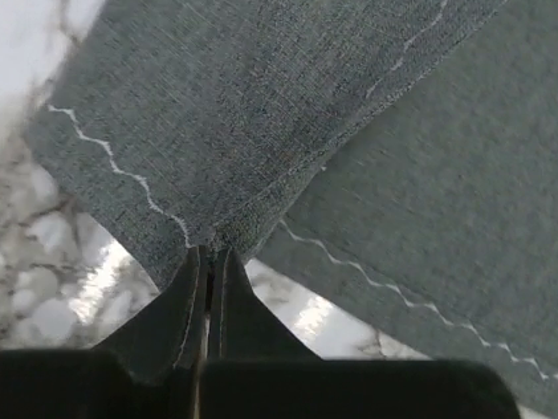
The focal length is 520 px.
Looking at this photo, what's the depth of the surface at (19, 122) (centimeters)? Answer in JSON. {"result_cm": 23.9}
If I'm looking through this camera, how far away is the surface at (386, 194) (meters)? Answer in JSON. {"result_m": 0.266}
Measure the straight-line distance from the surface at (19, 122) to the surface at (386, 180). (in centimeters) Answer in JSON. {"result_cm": 18.2}
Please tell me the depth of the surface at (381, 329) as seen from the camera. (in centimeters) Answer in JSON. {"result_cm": 27.2}
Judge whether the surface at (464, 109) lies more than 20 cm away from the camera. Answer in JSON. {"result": true}
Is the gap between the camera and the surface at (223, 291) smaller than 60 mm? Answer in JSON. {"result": false}
